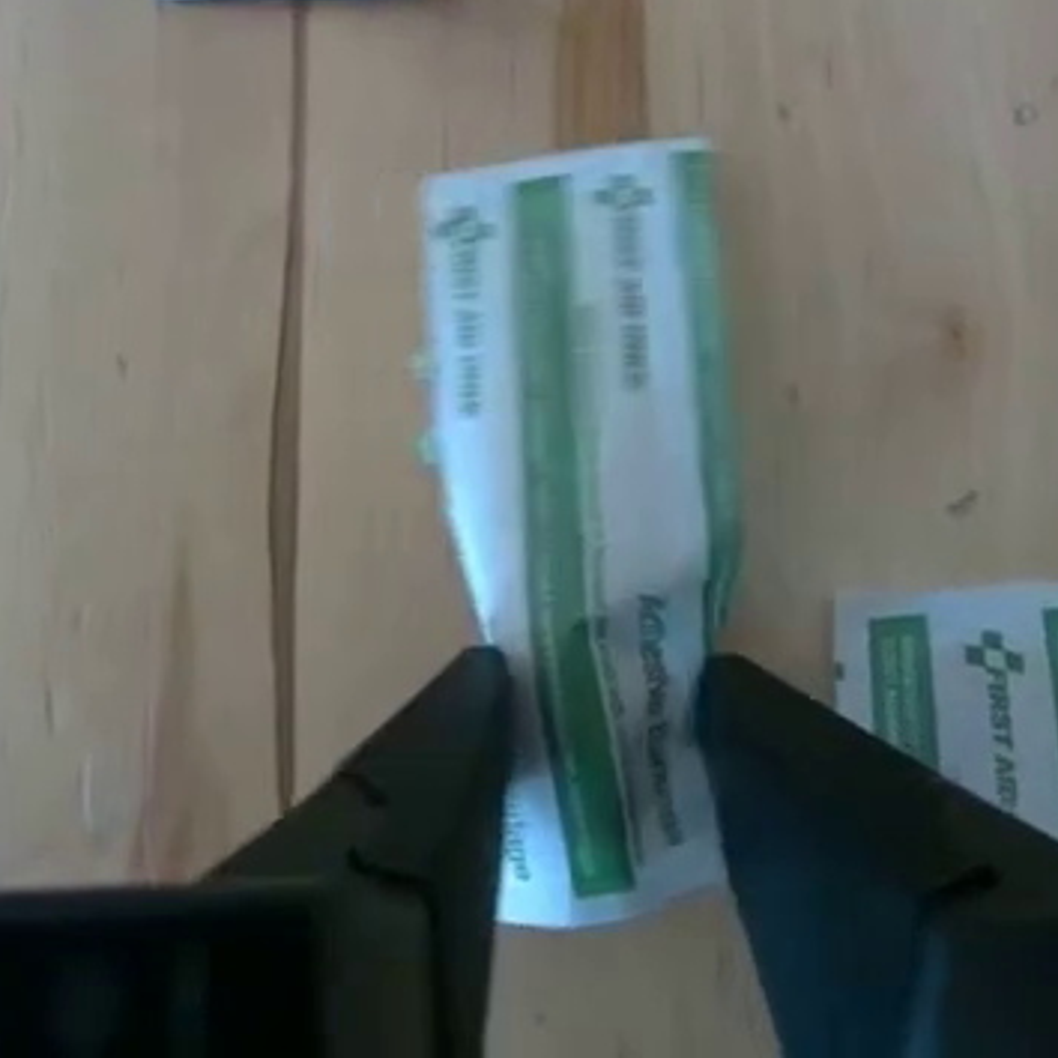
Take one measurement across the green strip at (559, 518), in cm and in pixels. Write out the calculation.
Real size ≈ 6.3 cm
Opposite edges: (528, 183), (594, 895)
Apparent size = √((594 − 528)² + (895 − 183)²) = 715 px
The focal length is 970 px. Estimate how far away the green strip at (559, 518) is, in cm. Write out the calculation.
Distance from the camera = focal length × real size ÷ apparent size = 970 × 6.3 ÷ 715 = 8.5 cm
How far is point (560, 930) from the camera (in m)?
0.085
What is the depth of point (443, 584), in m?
0.087
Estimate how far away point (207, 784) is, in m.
0.088
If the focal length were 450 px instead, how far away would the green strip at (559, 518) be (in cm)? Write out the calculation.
Distance from the camera = focal length × real size ÷ apparent size = 450 × 6.3 ÷ 715 = 4.0 cm
